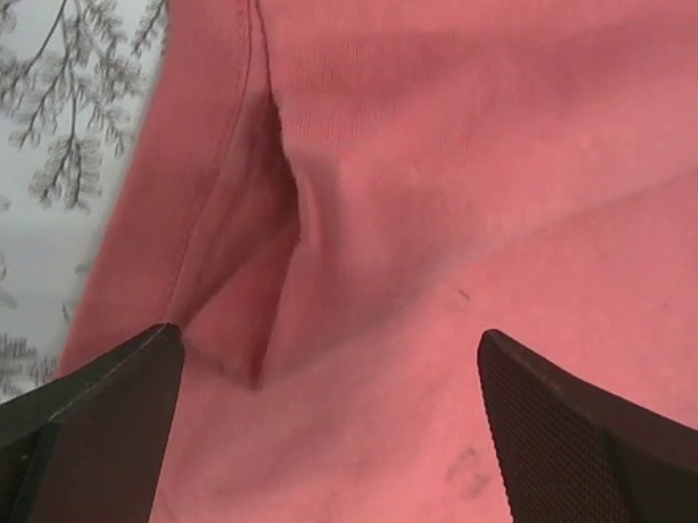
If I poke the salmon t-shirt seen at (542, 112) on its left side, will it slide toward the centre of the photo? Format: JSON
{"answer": "no"}

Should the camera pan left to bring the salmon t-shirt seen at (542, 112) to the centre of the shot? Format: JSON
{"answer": "no"}

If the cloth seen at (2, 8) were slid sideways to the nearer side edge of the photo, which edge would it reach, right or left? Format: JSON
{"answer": "left"}

